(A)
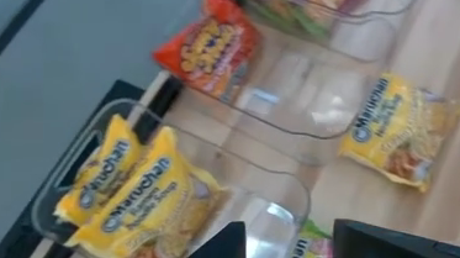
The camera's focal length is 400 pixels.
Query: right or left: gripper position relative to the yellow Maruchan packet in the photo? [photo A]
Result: left
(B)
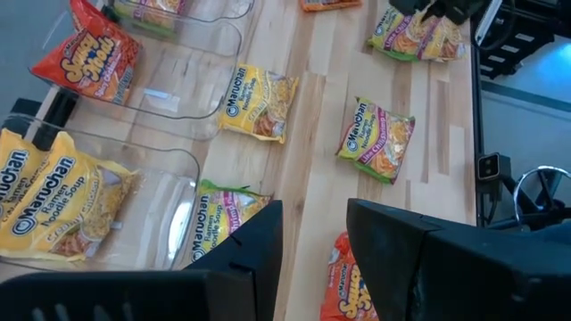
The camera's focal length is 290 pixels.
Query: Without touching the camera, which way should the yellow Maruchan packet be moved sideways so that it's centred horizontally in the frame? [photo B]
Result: right
